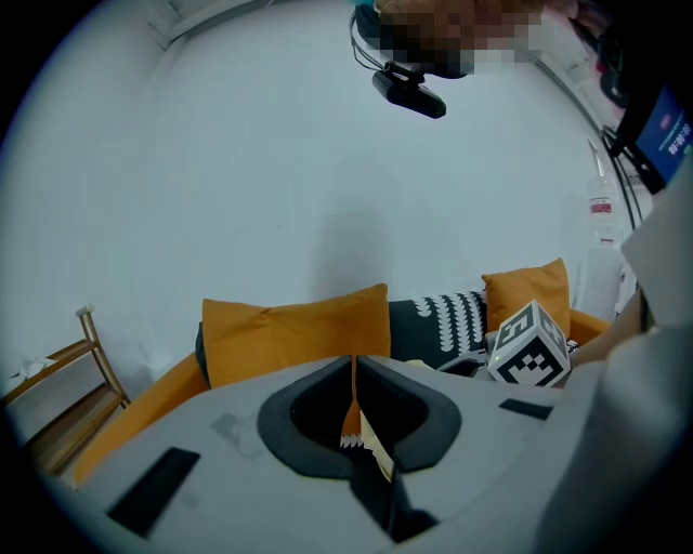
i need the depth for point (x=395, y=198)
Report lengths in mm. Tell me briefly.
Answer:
Measured from the camera, point (x=395, y=198) is 467 millimetres away.
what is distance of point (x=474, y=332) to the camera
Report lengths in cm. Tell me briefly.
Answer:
Point (x=474, y=332) lies at roughly 45.0 centimetres from the camera.
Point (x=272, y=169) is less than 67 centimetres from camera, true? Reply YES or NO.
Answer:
YES
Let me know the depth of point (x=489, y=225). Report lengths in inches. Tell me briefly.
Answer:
In camera coordinates, point (x=489, y=225) has a depth of 19.5 inches.
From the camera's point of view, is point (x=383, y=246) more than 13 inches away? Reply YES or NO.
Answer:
YES
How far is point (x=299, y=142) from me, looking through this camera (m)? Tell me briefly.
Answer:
From where the picture was taken, point (x=299, y=142) is about 0.419 metres away.
